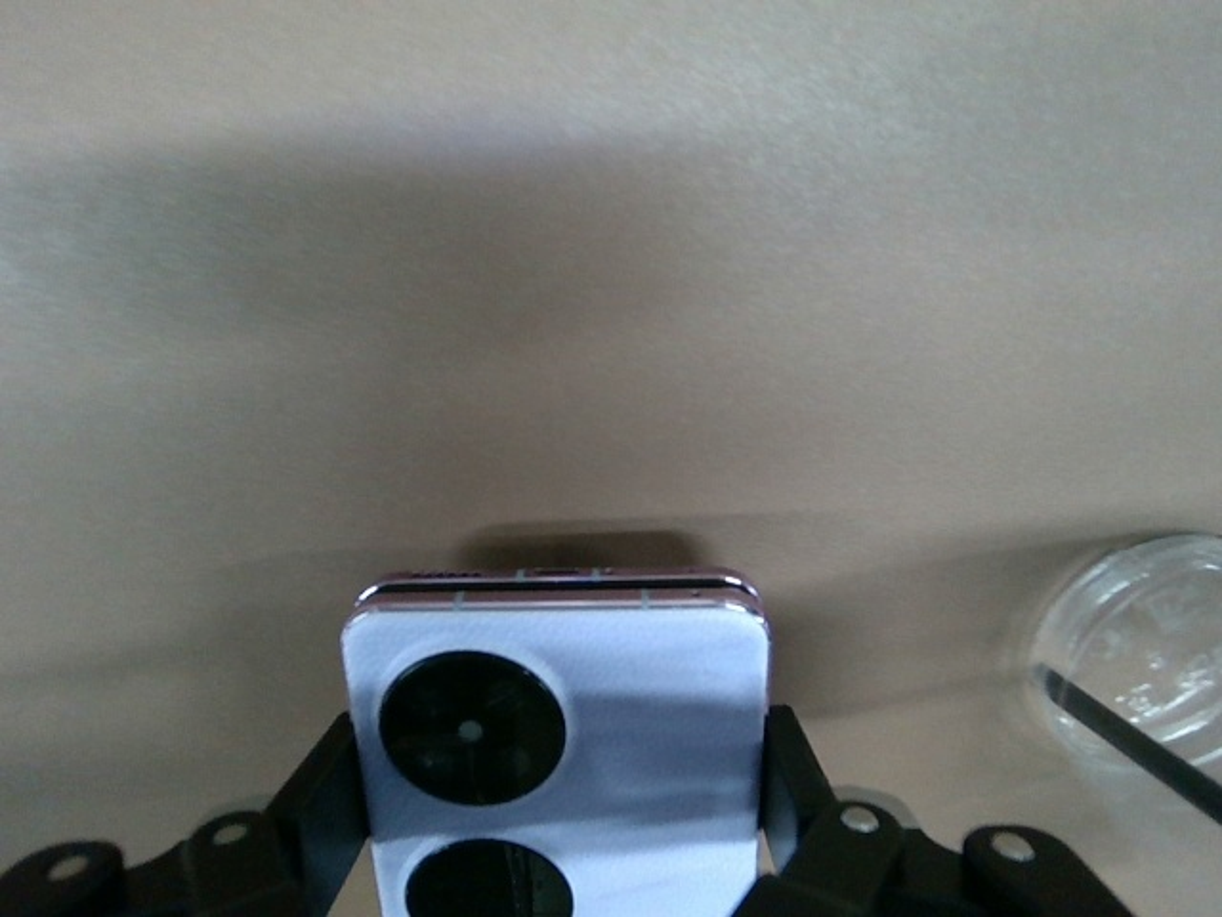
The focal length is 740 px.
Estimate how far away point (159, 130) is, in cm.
12.6
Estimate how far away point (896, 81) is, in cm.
12.9
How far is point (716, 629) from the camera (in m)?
0.127
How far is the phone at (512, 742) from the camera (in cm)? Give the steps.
True size ≈ 7.2 cm
Opposite edges: (358, 742), (760, 742)
Apparent size = 760 - 358 = 402 px
Distance = focal length × true size / apparent size = 740 × 7.2 / 402 = 13.3 cm
